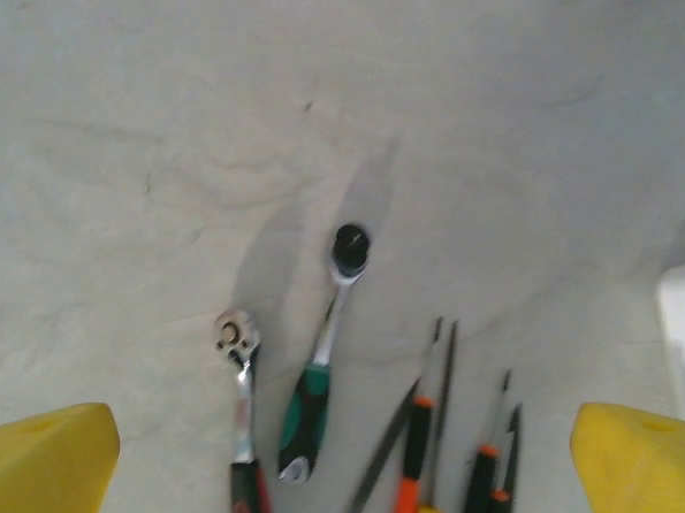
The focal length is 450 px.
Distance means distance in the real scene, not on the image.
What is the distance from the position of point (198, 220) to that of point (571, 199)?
0.258 meters

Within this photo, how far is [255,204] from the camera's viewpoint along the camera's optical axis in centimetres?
28.2

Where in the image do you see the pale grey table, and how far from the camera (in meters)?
(211,119), 0.286 meters

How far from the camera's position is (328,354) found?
0.882 feet

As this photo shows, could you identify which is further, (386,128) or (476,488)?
(386,128)

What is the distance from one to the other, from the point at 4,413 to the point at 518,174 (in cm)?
34.7

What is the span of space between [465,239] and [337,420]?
143 mm

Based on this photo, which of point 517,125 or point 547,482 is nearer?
point 547,482

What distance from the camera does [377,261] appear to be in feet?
0.953

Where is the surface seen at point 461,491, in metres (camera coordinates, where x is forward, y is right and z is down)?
(0.275, 0.073, 0.145)

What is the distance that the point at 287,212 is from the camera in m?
0.285

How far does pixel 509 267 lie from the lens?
307 millimetres

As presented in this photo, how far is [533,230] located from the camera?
12.40 inches

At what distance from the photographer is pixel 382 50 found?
317mm

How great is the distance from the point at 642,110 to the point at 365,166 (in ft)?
0.760

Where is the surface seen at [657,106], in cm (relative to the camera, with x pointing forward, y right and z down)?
(35.4, 24.9, -11.8)

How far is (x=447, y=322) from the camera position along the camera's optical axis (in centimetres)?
29.2

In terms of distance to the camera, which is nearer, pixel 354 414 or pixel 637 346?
pixel 354 414
